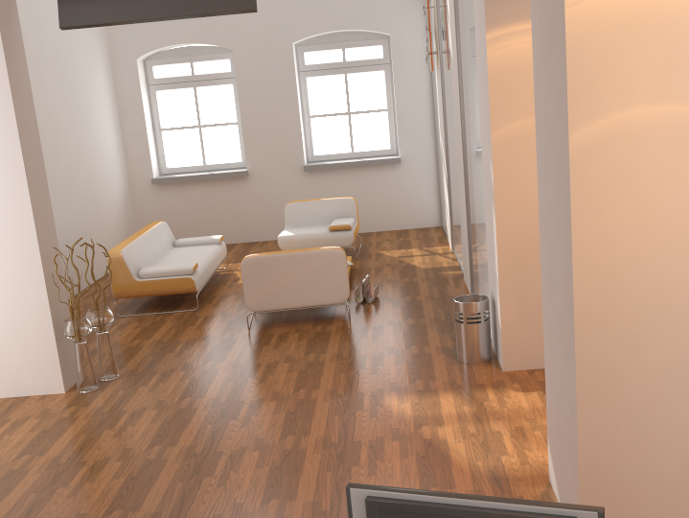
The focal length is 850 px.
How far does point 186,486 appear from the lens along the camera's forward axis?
4.48m

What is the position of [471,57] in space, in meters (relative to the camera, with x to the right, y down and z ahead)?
(0.96, -1.52, 6.43)

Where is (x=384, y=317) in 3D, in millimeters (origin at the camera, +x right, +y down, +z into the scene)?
(353, 517, 7419)

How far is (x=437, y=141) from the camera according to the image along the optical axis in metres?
11.6

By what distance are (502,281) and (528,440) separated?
1.33 metres

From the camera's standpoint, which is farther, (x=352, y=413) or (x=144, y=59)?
(x=144, y=59)

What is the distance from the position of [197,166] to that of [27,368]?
6339 millimetres

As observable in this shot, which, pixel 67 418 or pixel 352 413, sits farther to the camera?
pixel 67 418

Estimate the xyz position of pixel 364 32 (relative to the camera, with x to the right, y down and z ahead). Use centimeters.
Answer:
(28, -309, 1172)

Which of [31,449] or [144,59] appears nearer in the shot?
[31,449]

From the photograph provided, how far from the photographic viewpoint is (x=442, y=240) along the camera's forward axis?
10809 millimetres

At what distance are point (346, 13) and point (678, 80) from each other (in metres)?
8.73

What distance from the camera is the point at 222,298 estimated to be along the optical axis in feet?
28.6

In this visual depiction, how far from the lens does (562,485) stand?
3.81 metres

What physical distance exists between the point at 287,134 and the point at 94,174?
2635 millimetres

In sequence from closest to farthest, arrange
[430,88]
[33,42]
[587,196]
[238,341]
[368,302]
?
[587,196]
[238,341]
[368,302]
[33,42]
[430,88]

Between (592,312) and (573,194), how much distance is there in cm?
47

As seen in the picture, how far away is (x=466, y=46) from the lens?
680 cm

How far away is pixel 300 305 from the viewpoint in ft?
24.2

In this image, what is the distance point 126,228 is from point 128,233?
9cm

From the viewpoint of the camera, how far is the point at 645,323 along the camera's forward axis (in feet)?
10.7

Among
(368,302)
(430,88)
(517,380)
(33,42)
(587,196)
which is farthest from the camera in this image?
(430,88)

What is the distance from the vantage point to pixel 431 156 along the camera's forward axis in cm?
1167
